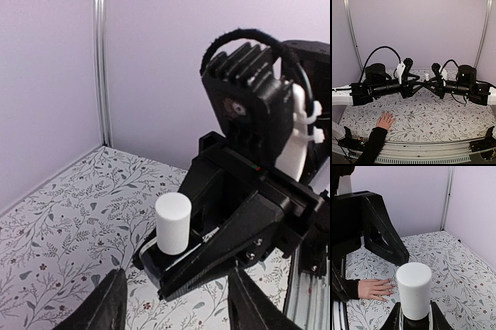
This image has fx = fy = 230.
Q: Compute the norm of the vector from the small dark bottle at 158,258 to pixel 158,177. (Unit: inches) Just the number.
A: 23.4
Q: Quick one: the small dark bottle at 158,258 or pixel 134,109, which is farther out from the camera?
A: pixel 134,109
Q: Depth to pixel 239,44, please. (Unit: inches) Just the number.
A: 21.3
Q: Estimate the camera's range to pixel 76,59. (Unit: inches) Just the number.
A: 26.7
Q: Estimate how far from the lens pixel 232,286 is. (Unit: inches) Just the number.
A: 3.5
